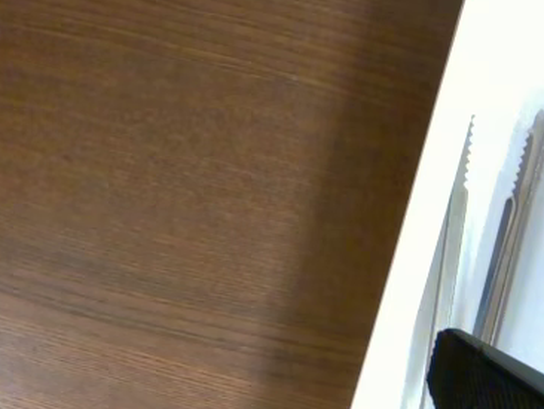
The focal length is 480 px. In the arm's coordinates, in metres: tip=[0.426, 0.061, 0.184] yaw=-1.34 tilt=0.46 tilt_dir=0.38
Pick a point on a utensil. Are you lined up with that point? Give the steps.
Utensil: pixel (519, 203)
Spot straight below the gripper: (228, 242)
Offset right in the image: about 0.164 m
Offset up in the image: about 0.026 m
Image right, in the arm's axes = (cos(yaw), sin(yaw)) = (cos(-1.34), sin(-1.34)) = (0.229, -0.973)
Image up, in the arm's axes = (-sin(yaw), cos(yaw)) = (0.973, 0.229)
Move = offset right * image right + offset up * image up = 0.164 * (0.229, -0.973) + 0.026 * (0.973, 0.229) = (0.063, -0.154) m
New position = tip + move = (0.426, 0.061) + (0.063, -0.154) = (0.489, -0.093) m
Distance to move = sqrt(0.063^2 + (-0.154)^2) = 0.166 m
Lined up (within 0.02 m)? 0.166 >= 0.02, so no
